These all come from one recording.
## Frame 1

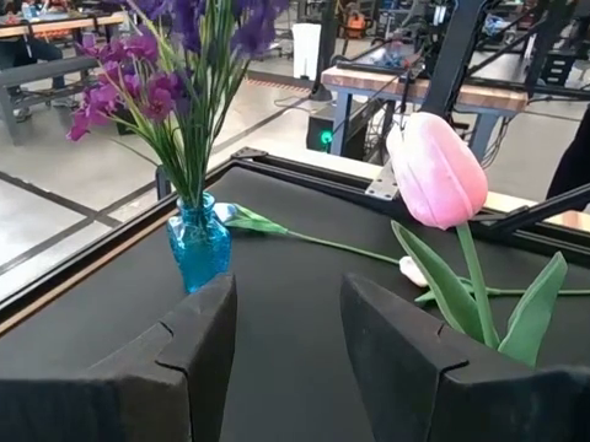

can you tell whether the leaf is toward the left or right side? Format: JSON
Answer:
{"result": "right"}
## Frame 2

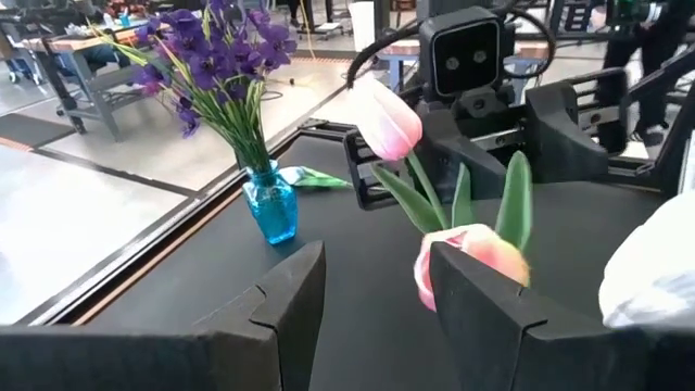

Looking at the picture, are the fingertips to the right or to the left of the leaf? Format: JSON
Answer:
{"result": "left"}
